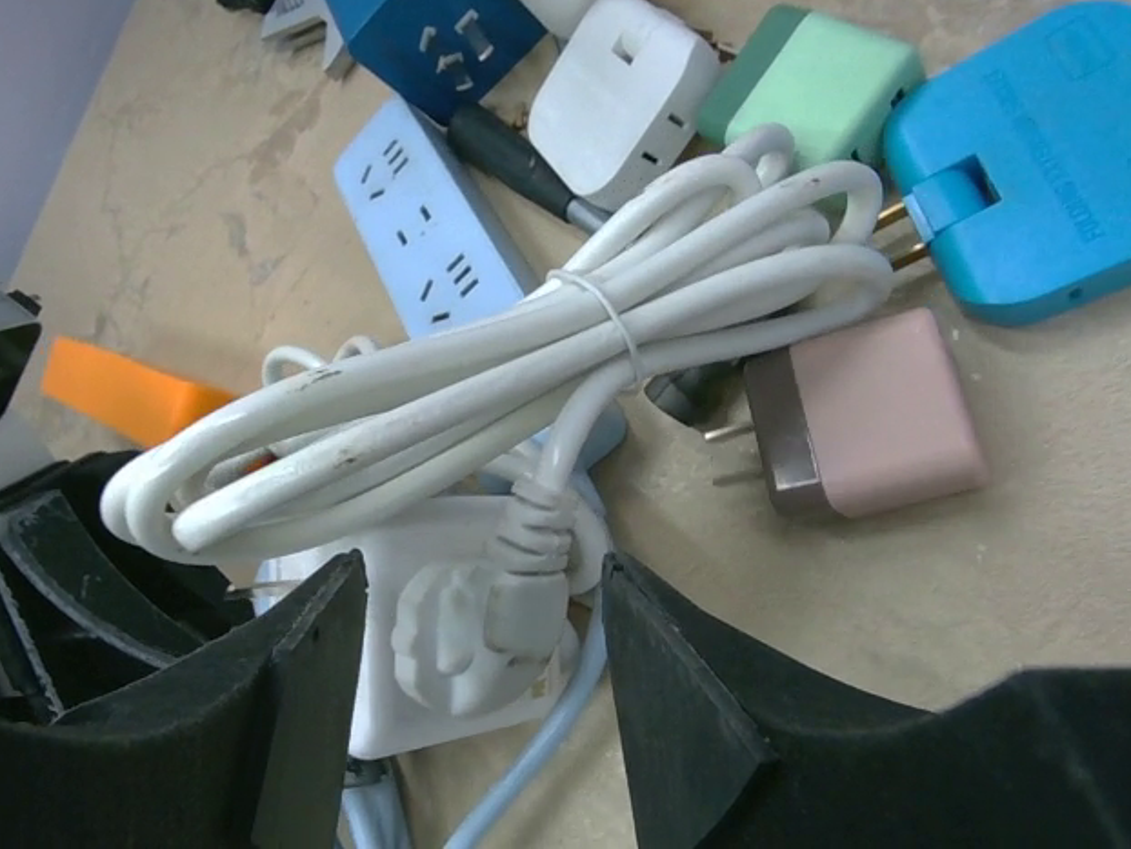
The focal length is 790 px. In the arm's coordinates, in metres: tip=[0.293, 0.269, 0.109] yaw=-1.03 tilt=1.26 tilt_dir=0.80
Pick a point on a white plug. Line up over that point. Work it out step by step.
White plug: at (504, 604)
Where the gripper would land: (556, 579)
Offset right in the image ≈ -0.011 m
Offset up in the image ≈ -0.005 m
Image right, in the arm's axes = (cos(yaw), sin(yaw)) = (cos(-1.03), sin(-1.03)) = (0.515, -0.857)
Image up, in the arm's axes = (-sin(yaw), cos(yaw)) = (0.857, 0.515)
Move = offset right × image right + offset up × image up = -0.011 × (0.515, -0.857) + (-0.005) × (0.857, 0.515) = (-0.010, 0.007) m
Goal = tip + move = (0.293, 0.269) + (-0.010, 0.007) = (0.283, 0.276) m
Length of the move = √((-0.010)² + 0.007²) = 0.012 m
Lined up already (within 0.02 m)? 0.012 < 0.02, so yes
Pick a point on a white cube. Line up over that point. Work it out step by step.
White cube: at (619, 95)
Where the gripper would land: (556, 579)
Offset right in the image ≈ 0.004 m
Offset up in the image ≈ 0.154 m
Image right, in the arm's axes = (cos(yaw), sin(yaw)) = (cos(-1.03), sin(-1.03)) = (0.515, -0.857)
Image up, in the arm's axes = (-sin(yaw), cos(yaw)) = (0.857, 0.515)
Move = offset right × image right + offset up × image up = 0.004 × (0.515, -0.857) + 0.154 × (0.857, 0.515) = (0.134, 0.076) m
Goal = tip + move = (0.293, 0.269) + (0.134, 0.076) = (0.427, 0.345) m
Length of the move = √(0.134² + 0.076²) = 0.154 m
Lined up already (within 0.02 m)? 0.154 ≥ 0.02, so no
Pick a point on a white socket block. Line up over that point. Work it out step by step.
White socket block: at (422, 689)
Where the gripper would land: (556, 579)
Offset right in the image ≈ -0.030 m
Offset up in the image ≈ -0.021 m
Image right, in the arm's axes = (cos(yaw), sin(yaw)) = (cos(-1.03), sin(-1.03)) = (0.515, -0.857)
Image up, in the arm's axes = (-sin(yaw), cos(yaw)) = (0.857, 0.515)
Move = offset right × image right + offset up × image up = -0.030 × (0.515, -0.857) + (-0.021) × (0.857, 0.515) = (-0.033, 0.015) m
Goal = tip + move = (0.293, 0.269) + (-0.033, 0.015) = (0.260, 0.284) m
Length of the move = √((-0.033)² + 0.015²) = 0.036 m
Lined up already (within 0.02 m)? 0.036 ≥ 0.02, so no
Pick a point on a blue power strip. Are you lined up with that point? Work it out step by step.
Blue power strip: at (437, 231)
Where the gripper would land: (556, 579)
Offset right in the image ≈ -0.068 m
Offset up in the image ≈ 0.132 m
Image right, in the arm's axes = (cos(yaw), sin(yaw)) = (cos(-1.03), sin(-1.03)) = (0.515, -0.857)
Image up, in the arm's axes = (-sin(yaw), cos(yaw)) = (0.857, 0.515)
Move = offset right × image right + offset up × image up = -0.068 × (0.515, -0.857) + 0.132 × (0.857, 0.515) = (0.078, 0.126) m
Goal = tip + move = (0.293, 0.269) + (0.078, 0.126) = (0.371, 0.395) m
Length of the move = √(0.078² + 0.126²) = 0.148 m
Lined up (within 0.02 m)? 0.148 ≥ 0.02, so no
